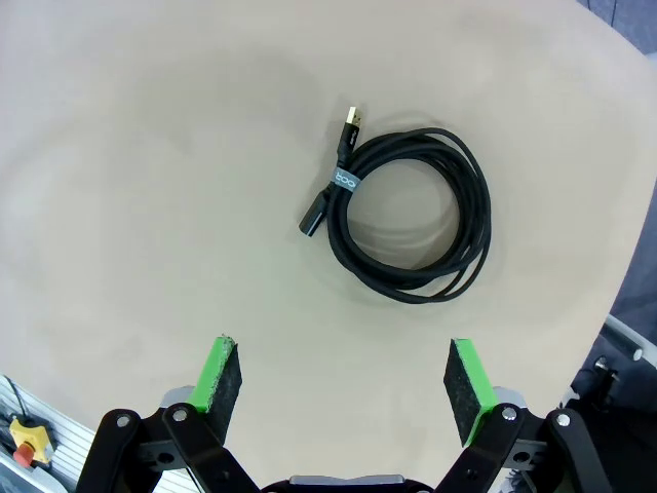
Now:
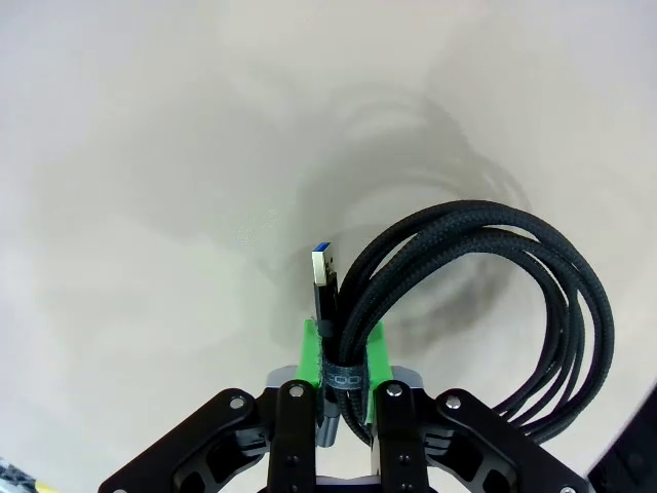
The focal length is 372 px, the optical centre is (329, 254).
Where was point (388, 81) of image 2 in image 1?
[383, 45]
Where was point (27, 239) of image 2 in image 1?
[111, 122]
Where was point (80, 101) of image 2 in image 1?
[186, 32]
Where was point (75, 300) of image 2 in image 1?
[139, 171]
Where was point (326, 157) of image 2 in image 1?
[342, 84]
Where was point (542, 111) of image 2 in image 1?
[480, 72]
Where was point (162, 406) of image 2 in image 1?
[184, 270]
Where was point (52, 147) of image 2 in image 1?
[156, 58]
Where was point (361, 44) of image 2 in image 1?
[370, 24]
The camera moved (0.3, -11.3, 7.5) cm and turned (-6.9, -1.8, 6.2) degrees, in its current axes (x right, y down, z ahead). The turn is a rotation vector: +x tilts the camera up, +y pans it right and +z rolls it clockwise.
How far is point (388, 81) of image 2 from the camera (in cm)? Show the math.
In image 1: (383, 45)
Lens distortion: too large to triangulate
Depth by eye ≈ 15.1 cm
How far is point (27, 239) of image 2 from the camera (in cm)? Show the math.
In image 1: (111, 122)
Lens distortion: too large to triangulate
Depth by eye ≈ 18.0 cm
